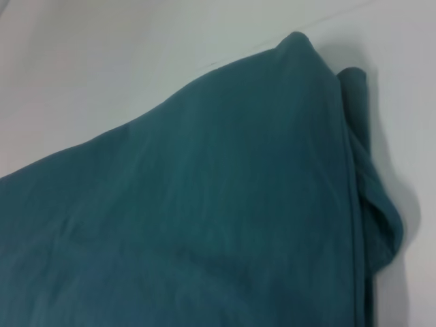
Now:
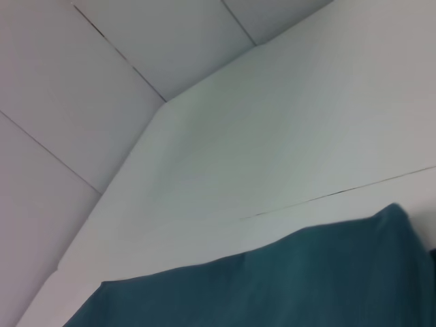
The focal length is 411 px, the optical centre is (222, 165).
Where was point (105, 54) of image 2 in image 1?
out of view
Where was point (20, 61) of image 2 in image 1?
out of view
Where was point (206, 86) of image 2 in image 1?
out of view
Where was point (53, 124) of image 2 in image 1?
out of view
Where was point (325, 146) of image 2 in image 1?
[198, 16]
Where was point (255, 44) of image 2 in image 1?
out of view
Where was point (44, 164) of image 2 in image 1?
out of view
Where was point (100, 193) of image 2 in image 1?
out of view
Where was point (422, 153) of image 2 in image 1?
[294, 15]
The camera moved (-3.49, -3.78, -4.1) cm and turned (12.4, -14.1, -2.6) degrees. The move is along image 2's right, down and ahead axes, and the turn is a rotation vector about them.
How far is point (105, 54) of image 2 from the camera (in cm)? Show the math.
In image 1: out of view, so can't triangulate
Estimated depth ≈ 118.2 cm
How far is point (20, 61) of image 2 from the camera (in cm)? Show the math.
In image 1: out of view, so can't triangulate
Estimated depth ≈ 100.2 cm
